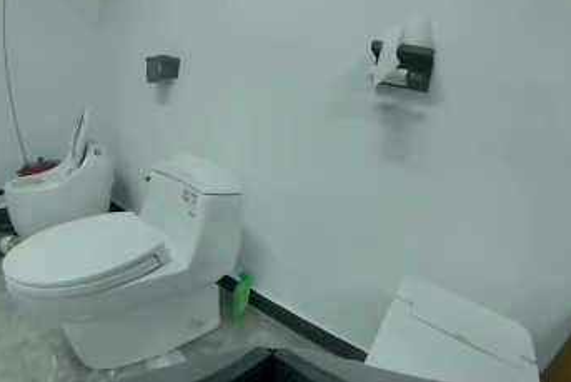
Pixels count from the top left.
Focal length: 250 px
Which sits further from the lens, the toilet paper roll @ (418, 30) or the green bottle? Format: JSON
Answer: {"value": "green bottle"}
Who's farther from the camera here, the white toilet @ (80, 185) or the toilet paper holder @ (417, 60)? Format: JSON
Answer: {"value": "white toilet"}
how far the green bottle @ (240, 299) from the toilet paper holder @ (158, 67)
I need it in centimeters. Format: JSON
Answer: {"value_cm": 122.5}
